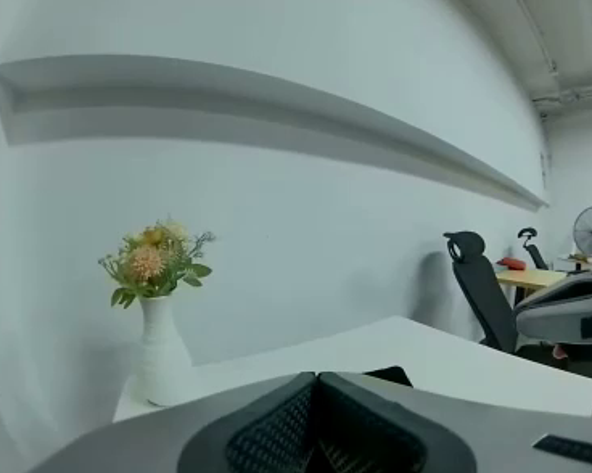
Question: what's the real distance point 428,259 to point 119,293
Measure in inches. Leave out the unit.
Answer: 52.0

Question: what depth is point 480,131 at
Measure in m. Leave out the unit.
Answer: 1.291

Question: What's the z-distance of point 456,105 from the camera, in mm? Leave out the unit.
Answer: 1126

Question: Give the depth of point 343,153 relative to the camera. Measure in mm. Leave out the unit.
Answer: 908

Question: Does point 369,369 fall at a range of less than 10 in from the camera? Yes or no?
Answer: no

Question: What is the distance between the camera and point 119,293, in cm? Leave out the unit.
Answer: 36.4

